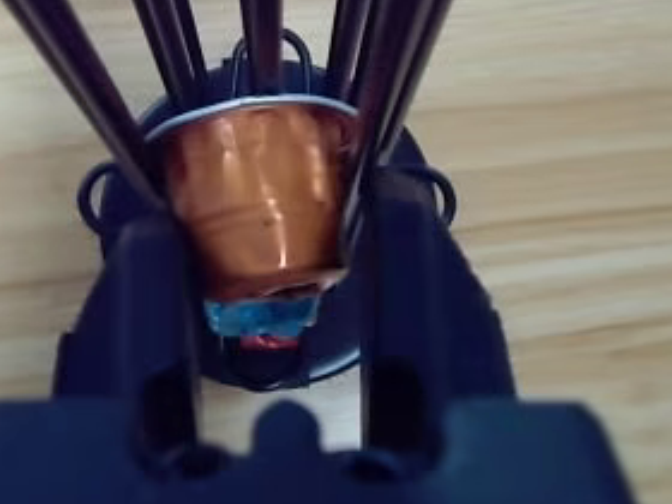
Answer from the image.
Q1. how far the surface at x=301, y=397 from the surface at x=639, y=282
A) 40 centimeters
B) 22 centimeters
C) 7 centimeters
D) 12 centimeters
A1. D

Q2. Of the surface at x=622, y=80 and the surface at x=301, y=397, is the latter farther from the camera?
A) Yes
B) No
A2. B

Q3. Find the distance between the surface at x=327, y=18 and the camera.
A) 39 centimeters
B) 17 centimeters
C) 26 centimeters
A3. C

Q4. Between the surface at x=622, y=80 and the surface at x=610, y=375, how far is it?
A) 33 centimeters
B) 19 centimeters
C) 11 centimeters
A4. C

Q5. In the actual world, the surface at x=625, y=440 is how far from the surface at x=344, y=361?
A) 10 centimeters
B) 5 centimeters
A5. A

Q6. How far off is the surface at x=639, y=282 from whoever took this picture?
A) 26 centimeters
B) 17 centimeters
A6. A

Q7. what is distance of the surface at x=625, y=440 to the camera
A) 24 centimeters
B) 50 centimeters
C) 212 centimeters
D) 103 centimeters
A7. A

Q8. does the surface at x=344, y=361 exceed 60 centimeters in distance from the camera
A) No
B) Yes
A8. A

